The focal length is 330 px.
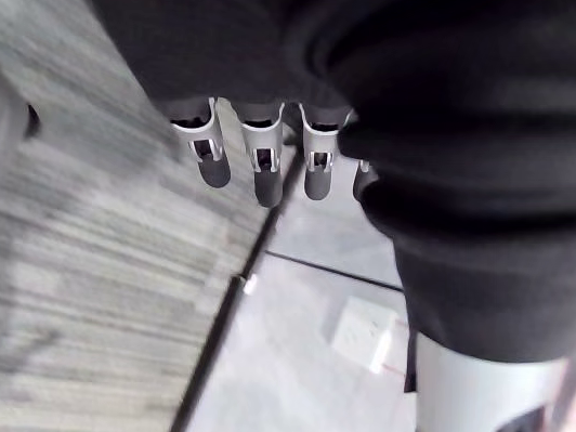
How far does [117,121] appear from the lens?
1.783 feet

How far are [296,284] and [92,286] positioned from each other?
33.8 cm

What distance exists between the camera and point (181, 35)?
0.08 meters

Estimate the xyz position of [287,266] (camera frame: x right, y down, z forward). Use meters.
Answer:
(0.000, 0.103, 0.655)

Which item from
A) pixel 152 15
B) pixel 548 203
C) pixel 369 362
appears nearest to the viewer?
pixel 548 203

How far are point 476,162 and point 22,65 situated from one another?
607 mm

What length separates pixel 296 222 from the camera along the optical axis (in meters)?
0.70

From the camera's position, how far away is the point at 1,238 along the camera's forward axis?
1.585 feet

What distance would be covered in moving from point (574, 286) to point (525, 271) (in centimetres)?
1.4

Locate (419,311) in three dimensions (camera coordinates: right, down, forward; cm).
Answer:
(4.0, 2.9, 9.6)

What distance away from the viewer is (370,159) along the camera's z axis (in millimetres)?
73

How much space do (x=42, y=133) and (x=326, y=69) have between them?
555 mm

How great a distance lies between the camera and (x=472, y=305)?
0.249 ft

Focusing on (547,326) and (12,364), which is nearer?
(547,326)

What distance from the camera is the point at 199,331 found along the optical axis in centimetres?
64.9

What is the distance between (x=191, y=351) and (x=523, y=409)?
2.091 feet

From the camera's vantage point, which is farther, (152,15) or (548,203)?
(152,15)

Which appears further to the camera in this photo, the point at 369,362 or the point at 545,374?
the point at 369,362

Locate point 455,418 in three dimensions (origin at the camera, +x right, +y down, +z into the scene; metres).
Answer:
(0.056, 0.068, 0.103)

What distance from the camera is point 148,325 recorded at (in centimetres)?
59.9

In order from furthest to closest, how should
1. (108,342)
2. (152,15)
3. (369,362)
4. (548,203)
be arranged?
1. (108,342)
2. (369,362)
3. (152,15)
4. (548,203)

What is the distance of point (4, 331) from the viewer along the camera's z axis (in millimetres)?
498
